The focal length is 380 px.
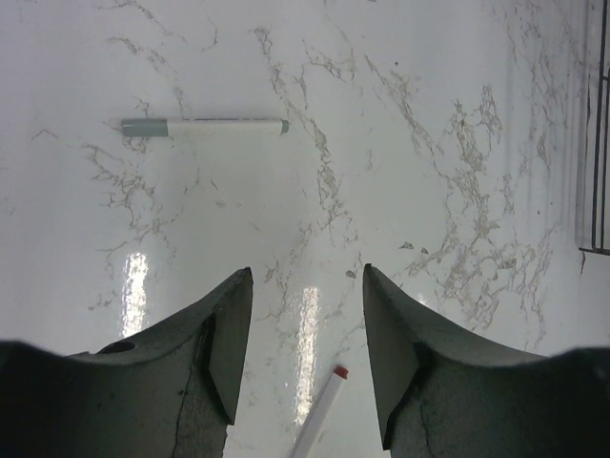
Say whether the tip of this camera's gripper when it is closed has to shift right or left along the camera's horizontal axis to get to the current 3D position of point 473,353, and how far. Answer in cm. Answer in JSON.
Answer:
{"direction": "right", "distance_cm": 3.2}

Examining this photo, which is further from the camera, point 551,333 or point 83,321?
point 551,333

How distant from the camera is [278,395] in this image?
0.303 m

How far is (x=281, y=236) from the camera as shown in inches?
12.06

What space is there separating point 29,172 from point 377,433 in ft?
1.130

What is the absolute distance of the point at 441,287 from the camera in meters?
0.360

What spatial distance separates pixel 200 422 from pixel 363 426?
0.951ft

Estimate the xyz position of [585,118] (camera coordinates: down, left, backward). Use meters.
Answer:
(-0.131, -0.324, -0.435)

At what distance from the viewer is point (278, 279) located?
0.305 m

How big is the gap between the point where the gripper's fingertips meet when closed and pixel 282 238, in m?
0.159

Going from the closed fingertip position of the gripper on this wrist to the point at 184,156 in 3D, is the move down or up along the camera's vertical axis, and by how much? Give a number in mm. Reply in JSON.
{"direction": "up", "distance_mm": 74}

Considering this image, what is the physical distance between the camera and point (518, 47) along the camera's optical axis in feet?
1.311

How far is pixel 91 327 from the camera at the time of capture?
0.252m

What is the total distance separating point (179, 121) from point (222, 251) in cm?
10.1

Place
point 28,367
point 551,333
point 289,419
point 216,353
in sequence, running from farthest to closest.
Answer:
1. point 551,333
2. point 289,419
3. point 216,353
4. point 28,367

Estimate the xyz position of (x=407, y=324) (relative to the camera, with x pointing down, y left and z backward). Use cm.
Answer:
(2.3, -2.3, -8.9)

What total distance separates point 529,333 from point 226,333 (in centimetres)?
40.2

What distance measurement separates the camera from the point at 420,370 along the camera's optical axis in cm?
7.3

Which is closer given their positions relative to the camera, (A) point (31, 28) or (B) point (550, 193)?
(A) point (31, 28)

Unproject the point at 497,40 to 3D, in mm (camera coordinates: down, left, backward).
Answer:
(-200, -197, -390)

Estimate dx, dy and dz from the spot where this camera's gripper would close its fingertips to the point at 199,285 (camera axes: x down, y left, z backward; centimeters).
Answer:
(2.3, 8.2, -13.2)

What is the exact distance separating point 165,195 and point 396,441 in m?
0.236

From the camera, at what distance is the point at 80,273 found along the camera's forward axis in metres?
0.251

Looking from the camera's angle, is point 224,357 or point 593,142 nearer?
point 224,357

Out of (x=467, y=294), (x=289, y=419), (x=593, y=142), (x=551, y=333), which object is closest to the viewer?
(x=289, y=419)

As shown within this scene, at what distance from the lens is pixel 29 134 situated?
0.247 metres

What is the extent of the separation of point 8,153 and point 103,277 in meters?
0.101
